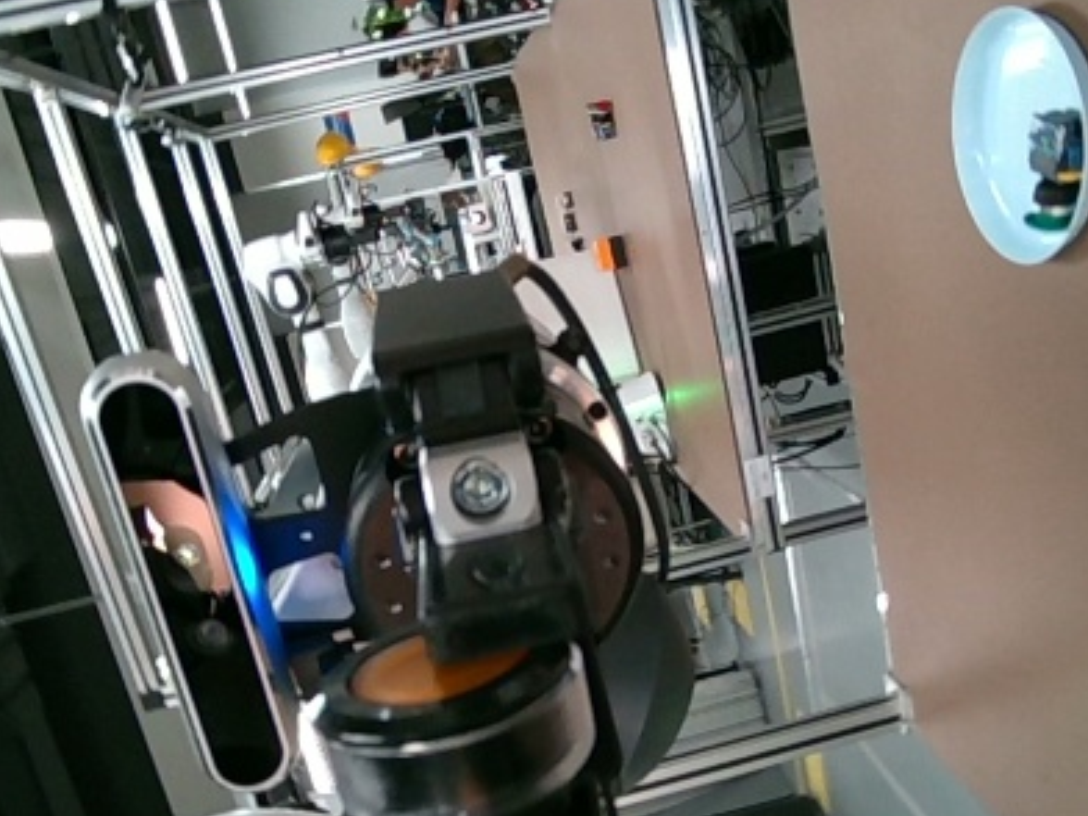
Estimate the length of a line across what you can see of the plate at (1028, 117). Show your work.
Real span ~ 18.2 cm
Opposite edges: (1028, 9), (1028, 262)
Apparent span = 262 - 9 = 253 px
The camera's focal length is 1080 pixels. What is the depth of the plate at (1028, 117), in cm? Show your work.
Distance = focal length * real span / apparent span = 1080 * 18.2 / 253 = 77.7 cm
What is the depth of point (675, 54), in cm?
183.4
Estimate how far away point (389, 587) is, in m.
0.280
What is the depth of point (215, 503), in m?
0.276
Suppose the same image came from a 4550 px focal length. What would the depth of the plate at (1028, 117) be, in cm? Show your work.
Distance = focal length * real span / apparent span = 4550 * 18.2 / 253 = 327.3 cm
